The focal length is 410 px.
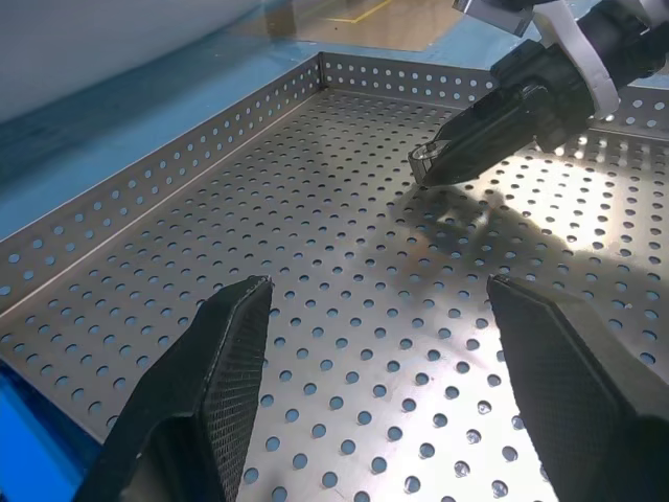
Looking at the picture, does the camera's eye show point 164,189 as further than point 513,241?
Yes

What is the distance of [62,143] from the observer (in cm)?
46.1

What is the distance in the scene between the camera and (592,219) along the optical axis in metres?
0.270

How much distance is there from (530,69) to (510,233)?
103 millimetres

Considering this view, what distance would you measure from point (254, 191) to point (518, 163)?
0.220 meters

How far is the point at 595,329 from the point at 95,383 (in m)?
0.237

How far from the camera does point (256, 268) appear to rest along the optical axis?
0.899 ft

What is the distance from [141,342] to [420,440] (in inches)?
6.44

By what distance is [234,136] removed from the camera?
0.400 metres

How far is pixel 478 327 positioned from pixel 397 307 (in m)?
0.045

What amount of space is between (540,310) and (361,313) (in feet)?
0.528

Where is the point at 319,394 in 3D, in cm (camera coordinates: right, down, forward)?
(-0.8, 6.9, 20.1)

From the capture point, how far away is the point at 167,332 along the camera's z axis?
240mm

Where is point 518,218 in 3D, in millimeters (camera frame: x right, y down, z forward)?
(127, -26, 281)

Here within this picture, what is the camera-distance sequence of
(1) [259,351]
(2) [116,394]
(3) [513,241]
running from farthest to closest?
1. (3) [513,241]
2. (2) [116,394]
3. (1) [259,351]

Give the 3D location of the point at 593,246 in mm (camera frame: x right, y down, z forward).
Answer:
(161, -6, 252)

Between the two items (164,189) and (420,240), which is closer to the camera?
(420,240)

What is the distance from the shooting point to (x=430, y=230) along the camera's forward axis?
11.08 inches

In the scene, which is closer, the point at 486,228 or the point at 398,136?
the point at 486,228

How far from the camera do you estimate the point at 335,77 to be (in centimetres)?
47.4

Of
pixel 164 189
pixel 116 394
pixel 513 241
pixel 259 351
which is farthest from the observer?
pixel 164 189

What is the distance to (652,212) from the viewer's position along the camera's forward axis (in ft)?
0.876

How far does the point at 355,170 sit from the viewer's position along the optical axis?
13.91 inches
